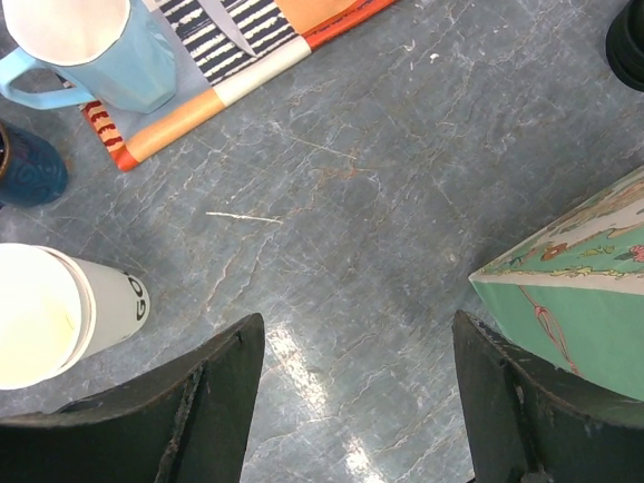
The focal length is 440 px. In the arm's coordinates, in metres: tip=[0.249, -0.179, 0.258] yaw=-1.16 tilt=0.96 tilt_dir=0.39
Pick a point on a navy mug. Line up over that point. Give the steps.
Navy mug: at (33, 171)
Where the gripper would land: (354, 310)
Offset right in the image ≈ -0.253 m
Offset up in the image ≈ 0.112 m
Image right, in the arm's axes = (cos(yaw), sin(yaw)) = (cos(-1.16), sin(-1.16)) = (0.399, -0.917)
Image up, in the arm's axes = (-sin(yaw), cos(yaw)) = (0.917, 0.399)
Move = offset right × image right + offset up × image up = -0.253 × (0.399, -0.917) + 0.112 × (0.917, 0.399) = (0.002, 0.277) m
New position = tip + move = (0.249, -0.179) + (0.002, 0.277) = (0.251, 0.098) m
Distance to move = √(0.002² + 0.277²) = 0.277 m
Lined up before moving (within 0.02 m)? 0.277 ≥ 0.02, so no
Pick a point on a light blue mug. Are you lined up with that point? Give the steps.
Light blue mug: at (129, 75)
Where the gripper would land: (354, 310)
Offset right in the image ≈ -0.166 m
Offset up in the image ≈ 0.176 m
Image right, in the arm's axes = (cos(yaw), sin(yaw)) = (cos(-1.16), sin(-1.16)) = (0.399, -0.917)
Image up, in the arm's axes = (-sin(yaw), cos(yaw)) = (0.917, 0.399)
Move = offset right × image right + offset up × image up = -0.166 × (0.399, -0.917) + 0.176 × (0.917, 0.399) = (0.095, 0.222) m
New position = tip + move = (0.249, -0.179) + (0.095, 0.222) = (0.344, 0.043) m
Distance to move = √(0.095² + 0.222²) = 0.241 m
Lined up (within 0.02 m)? 0.241 ≥ 0.02, so no
